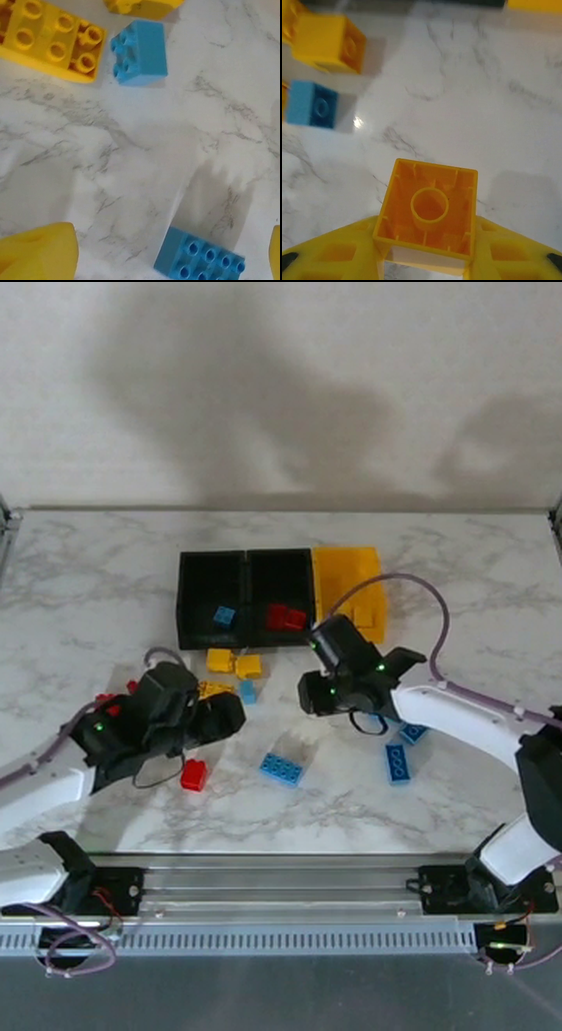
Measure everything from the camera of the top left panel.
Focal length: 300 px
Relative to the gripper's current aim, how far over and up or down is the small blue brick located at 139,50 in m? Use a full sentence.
The end effector points straight at the small blue brick located at 139,50 after shifting 0.021 m to the left and 0.036 m up.

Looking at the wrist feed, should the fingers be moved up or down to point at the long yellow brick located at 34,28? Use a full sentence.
Pointing the TCP at the long yellow brick located at 34,28 means moving it in the image up.

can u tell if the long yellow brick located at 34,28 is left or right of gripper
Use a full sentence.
In this image, the long yellow brick located at 34,28 sits on the gripper's left.

